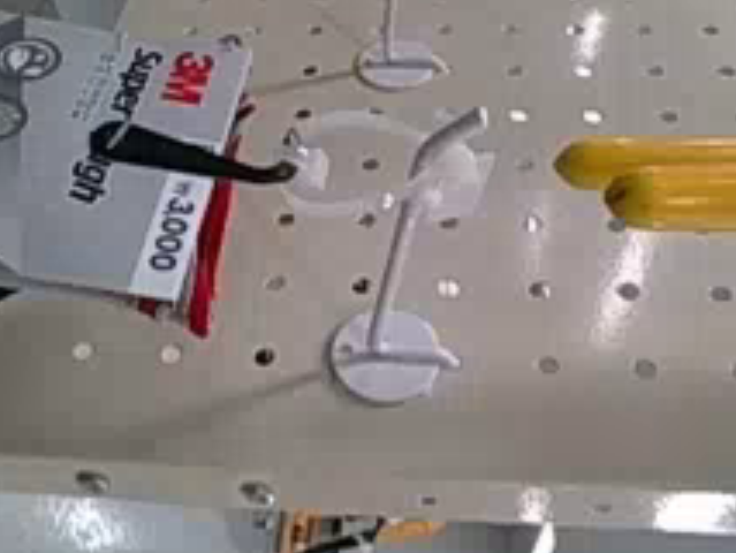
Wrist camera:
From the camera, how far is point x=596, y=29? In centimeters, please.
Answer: Approximately 33.5 cm
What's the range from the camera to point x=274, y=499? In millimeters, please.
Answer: Approximately 224 mm
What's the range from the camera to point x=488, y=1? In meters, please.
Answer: Approximately 0.352 m
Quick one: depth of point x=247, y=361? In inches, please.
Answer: Approximately 9.2 in
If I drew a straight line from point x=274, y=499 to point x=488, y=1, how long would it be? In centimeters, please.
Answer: Approximately 24.9 cm
